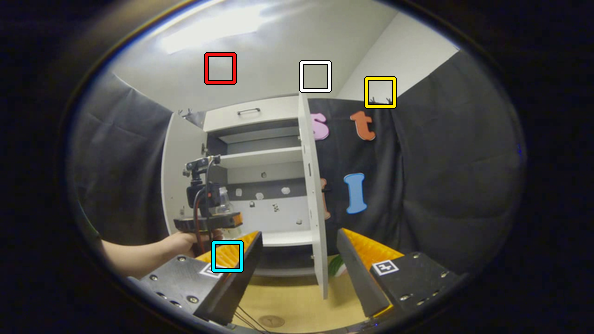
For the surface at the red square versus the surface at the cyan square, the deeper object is the surface at the red square.
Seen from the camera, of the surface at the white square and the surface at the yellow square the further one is the surface at the white square.
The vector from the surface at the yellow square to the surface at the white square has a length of 4.3 ft.
